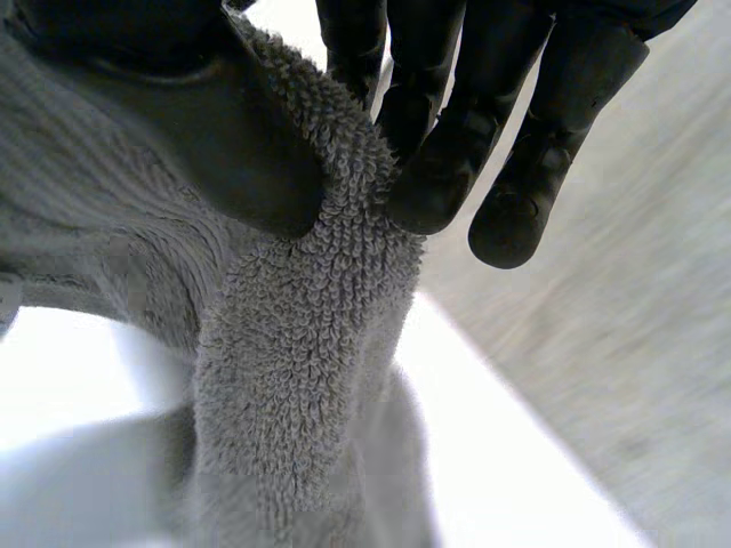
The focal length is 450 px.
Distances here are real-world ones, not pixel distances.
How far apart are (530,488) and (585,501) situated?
96mm

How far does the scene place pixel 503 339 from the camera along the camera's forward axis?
2.212ft

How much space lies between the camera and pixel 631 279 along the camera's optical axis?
1.869 feet

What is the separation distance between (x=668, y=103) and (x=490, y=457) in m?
0.496

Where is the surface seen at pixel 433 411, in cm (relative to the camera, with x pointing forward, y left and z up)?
(49.0, -7.8, -15.4)

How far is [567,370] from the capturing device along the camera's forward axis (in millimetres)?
603

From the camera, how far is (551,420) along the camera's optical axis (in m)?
0.605

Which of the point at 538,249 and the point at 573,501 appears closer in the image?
the point at 573,501

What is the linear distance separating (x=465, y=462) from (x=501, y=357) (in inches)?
10.14

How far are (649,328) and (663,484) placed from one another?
0.178 metres

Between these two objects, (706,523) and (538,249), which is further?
(538,249)

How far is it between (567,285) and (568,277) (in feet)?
0.037

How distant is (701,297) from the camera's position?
515 millimetres

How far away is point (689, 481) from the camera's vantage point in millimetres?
494

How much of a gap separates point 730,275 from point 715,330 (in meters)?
0.064

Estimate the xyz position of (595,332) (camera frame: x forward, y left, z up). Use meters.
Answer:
(0.588, -0.307, -0.082)

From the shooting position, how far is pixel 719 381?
491mm

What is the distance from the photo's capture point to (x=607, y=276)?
0.590m

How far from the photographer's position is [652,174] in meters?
0.573

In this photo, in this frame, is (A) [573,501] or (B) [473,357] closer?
(A) [573,501]

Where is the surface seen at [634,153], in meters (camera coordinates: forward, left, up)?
(0.592, -0.362, 0.155)
